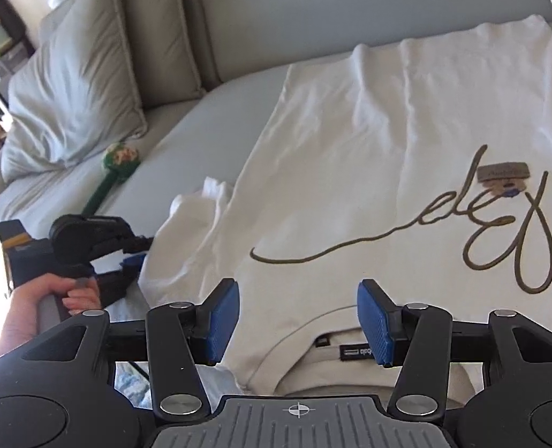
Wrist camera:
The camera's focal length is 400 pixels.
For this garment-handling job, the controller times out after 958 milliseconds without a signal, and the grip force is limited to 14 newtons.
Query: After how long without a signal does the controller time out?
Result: The controller times out after 958 milliseconds without a signal.
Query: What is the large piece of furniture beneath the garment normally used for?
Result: Sitting or lounging
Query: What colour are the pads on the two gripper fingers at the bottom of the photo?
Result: The pads on the gripper fingers are blue.
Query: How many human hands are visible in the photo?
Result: One hand
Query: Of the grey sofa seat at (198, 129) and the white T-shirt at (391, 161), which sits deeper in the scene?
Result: grey sofa seat
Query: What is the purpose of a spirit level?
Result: A spirit level is used to check whether a surface is horizontal or vertical.
